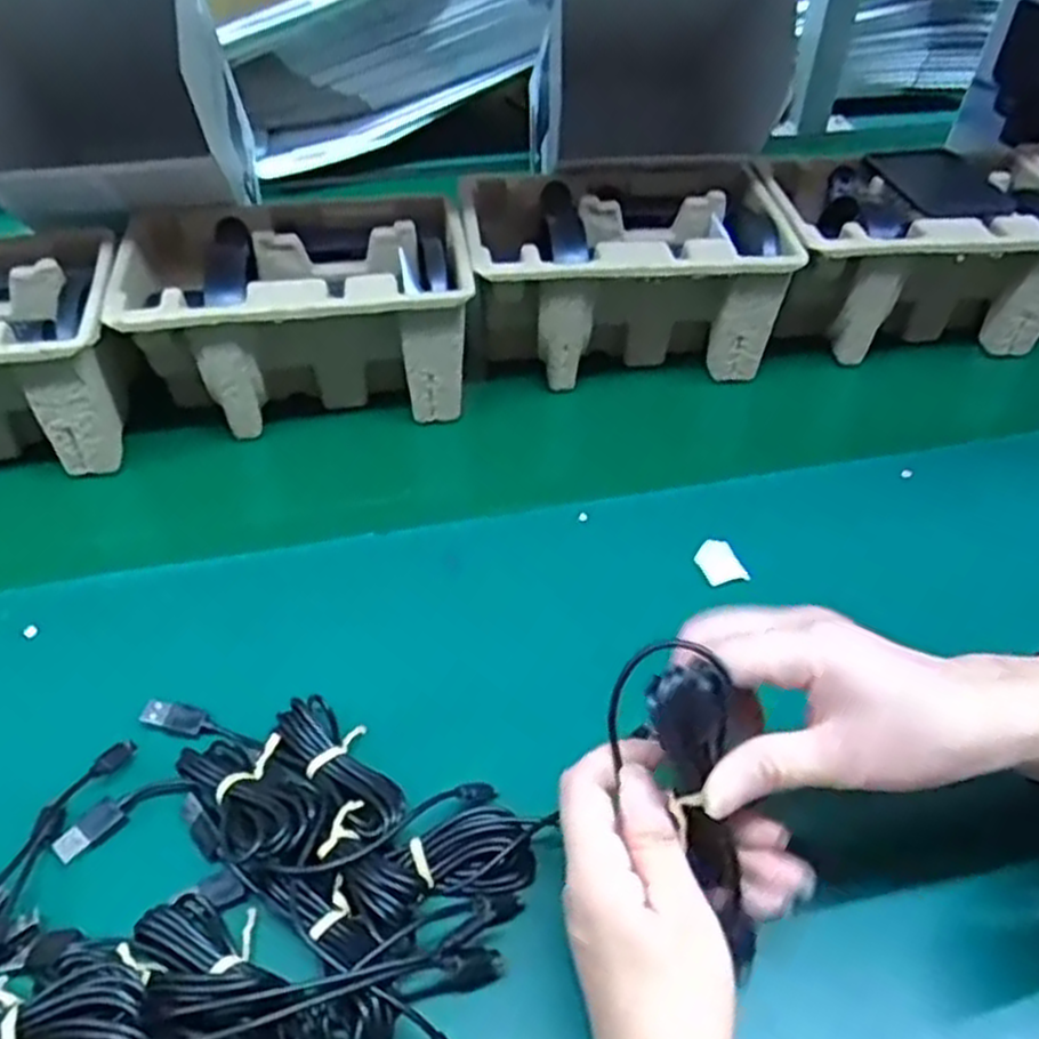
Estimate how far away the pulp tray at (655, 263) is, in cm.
66.0
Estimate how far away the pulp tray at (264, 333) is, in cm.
61.6
